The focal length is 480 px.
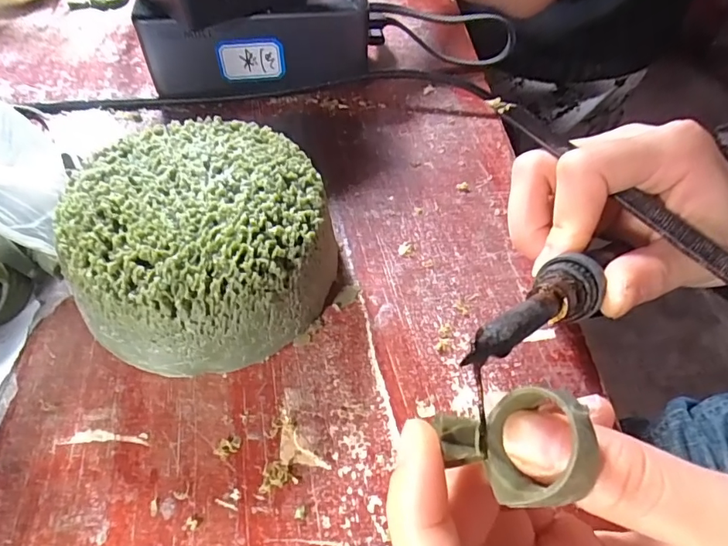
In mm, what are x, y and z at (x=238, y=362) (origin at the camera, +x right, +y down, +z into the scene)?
(-49, 35, 187)

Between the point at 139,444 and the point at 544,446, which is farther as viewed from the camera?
the point at 139,444

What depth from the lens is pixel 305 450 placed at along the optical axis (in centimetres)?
17.2

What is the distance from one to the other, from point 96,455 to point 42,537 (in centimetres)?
2.8

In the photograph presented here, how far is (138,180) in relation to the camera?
186mm

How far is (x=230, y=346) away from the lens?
0.18 metres

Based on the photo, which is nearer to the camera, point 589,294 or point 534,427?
point 534,427

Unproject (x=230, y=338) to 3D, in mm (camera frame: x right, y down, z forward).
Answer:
(-49, 24, 175)

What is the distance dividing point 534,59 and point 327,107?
1.173 feet

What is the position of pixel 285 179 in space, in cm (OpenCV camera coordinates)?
(-3.1, -3.7, 19.1)

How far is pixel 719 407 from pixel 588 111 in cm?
39.7

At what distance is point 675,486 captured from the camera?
0.321 ft

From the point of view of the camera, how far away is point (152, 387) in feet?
0.61

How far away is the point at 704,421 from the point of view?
0.33 m

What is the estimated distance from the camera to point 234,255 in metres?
0.17

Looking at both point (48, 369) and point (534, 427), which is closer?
point (534, 427)

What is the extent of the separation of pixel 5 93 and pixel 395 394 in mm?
309

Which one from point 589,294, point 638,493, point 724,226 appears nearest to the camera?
point 638,493

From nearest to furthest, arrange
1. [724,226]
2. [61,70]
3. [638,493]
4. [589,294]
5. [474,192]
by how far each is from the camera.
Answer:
[638,493] → [589,294] → [724,226] → [474,192] → [61,70]

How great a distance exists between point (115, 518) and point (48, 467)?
3.2cm

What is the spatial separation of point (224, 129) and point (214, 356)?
0.322ft

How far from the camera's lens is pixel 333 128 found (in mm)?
287

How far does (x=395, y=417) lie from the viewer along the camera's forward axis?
0.18 m
